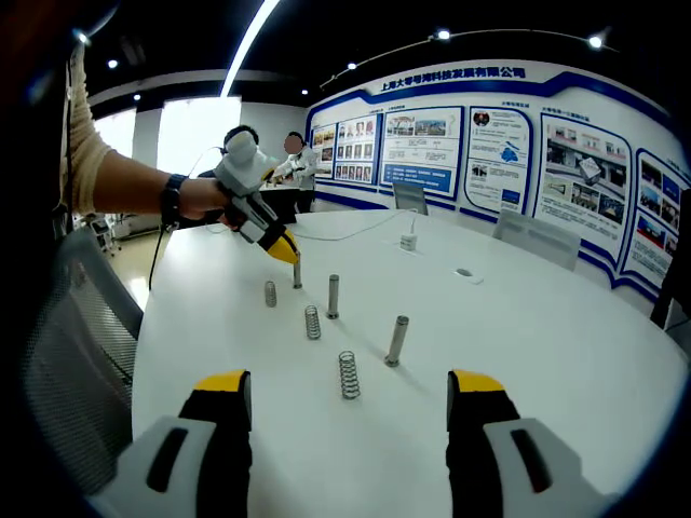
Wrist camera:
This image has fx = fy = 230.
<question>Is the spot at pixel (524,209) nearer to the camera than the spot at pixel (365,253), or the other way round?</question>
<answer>the spot at pixel (365,253)</answer>
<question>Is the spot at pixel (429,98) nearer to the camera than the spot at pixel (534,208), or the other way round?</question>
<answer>the spot at pixel (534,208)</answer>
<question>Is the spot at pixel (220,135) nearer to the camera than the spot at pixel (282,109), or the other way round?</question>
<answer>the spot at pixel (220,135)</answer>
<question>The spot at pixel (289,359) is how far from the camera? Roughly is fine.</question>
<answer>21 centimeters</answer>
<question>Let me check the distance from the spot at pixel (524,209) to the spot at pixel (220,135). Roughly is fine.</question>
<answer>476 centimeters</answer>
